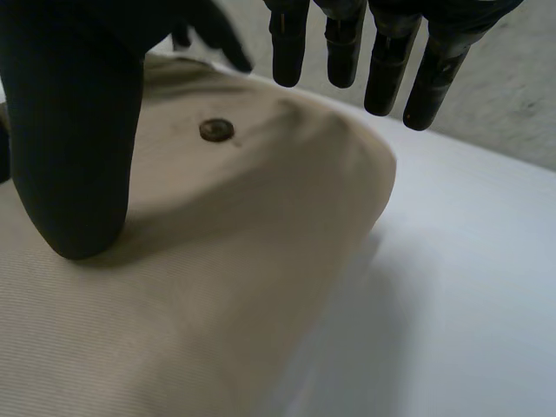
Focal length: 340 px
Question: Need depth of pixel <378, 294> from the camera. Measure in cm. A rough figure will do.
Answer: 31 cm

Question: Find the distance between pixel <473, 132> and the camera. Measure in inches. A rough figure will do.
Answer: 21 in

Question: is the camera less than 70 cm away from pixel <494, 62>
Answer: yes

